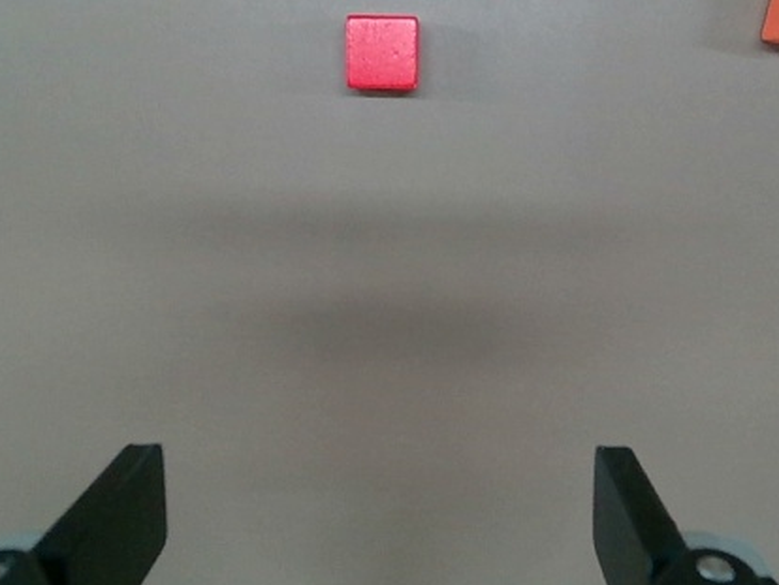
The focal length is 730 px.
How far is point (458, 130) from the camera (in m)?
0.55
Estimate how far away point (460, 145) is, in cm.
55.2
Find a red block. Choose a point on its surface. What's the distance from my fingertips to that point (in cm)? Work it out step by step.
Where the fingertips would meet: at (381, 462), depth: about 16.4 cm
Red block: at (381, 42), depth: about 48.9 cm
Forward = object depth - fingertip depth = 48.9 - 16.4 = 32.5 cm
Right of the fingertips: about -2.1 cm
Down from the fingertips: about -15.9 cm
Distance = sqrt(forward^2 + right^2 + down^2) = sqrt(32.5^2 + (-2.1)^2 + (-15.9)^2) = 36.2 cm
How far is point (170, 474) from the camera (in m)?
0.60
